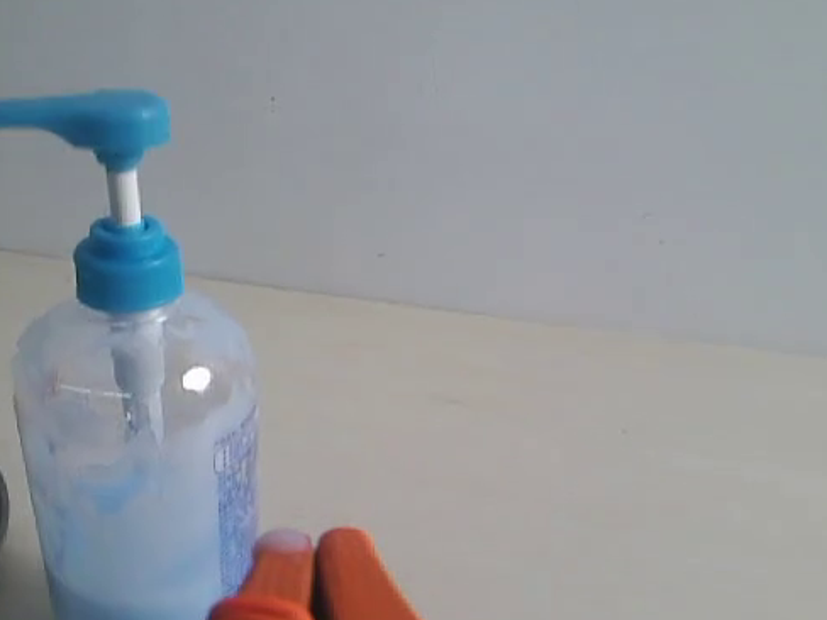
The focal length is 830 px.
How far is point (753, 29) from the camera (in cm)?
54.9
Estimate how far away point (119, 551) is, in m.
0.296
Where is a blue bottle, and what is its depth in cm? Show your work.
Location: (134, 385)
Edge pixels: (17, 425), (254, 383)
Size in the image = √((254 − 17)² + (425 − 383)²) = 241 px
Physical size ≈ 8.5 cm
Depth = focal length × physical size / size in the image = 830 × 8.5 / 241 = 29.3 cm
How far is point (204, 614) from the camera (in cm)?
32.4
